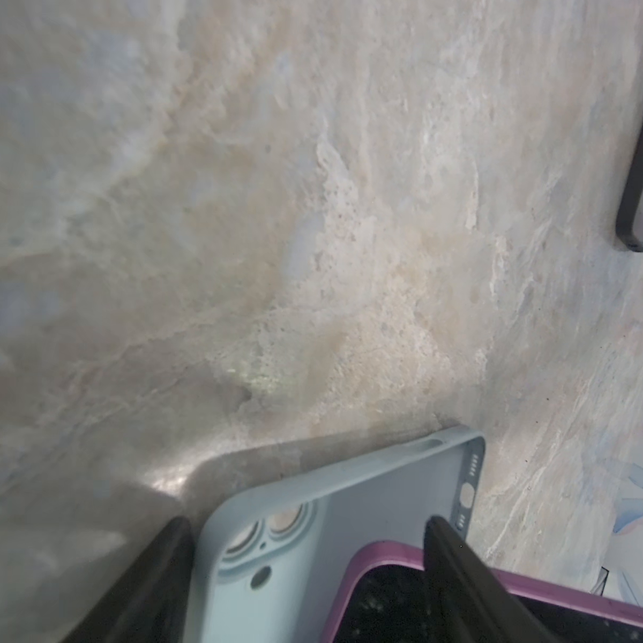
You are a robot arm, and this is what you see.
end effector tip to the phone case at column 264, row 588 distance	0.036 m
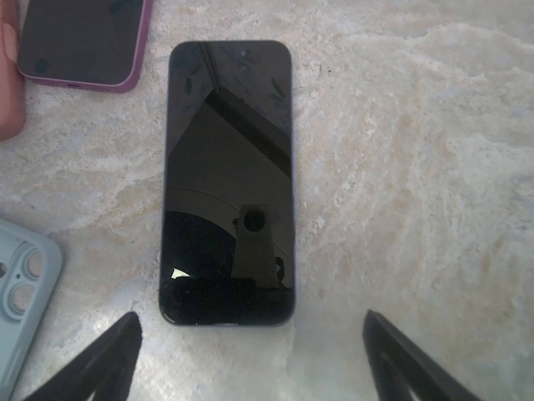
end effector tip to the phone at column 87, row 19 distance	0.185 m
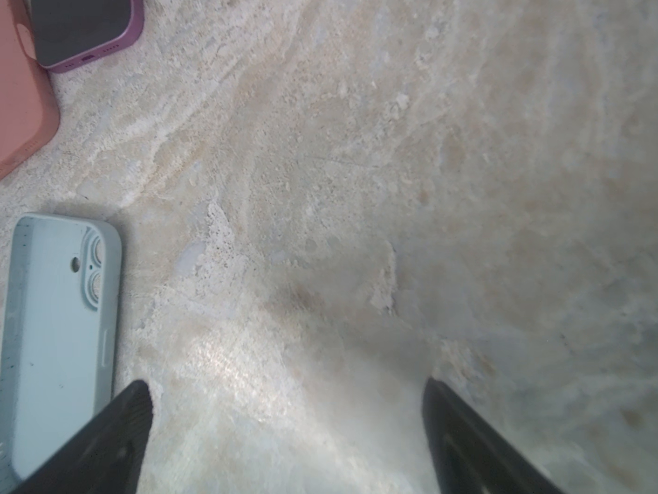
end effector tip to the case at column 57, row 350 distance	0.151 m
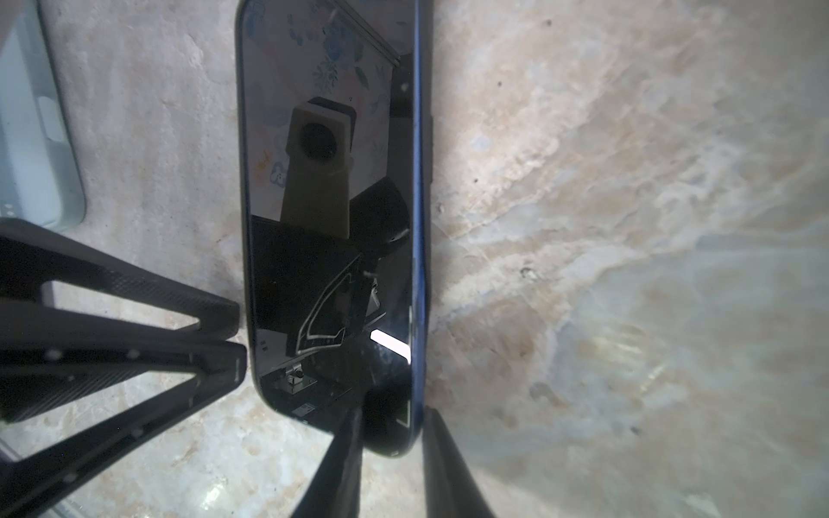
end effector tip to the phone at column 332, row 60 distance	0.115 m
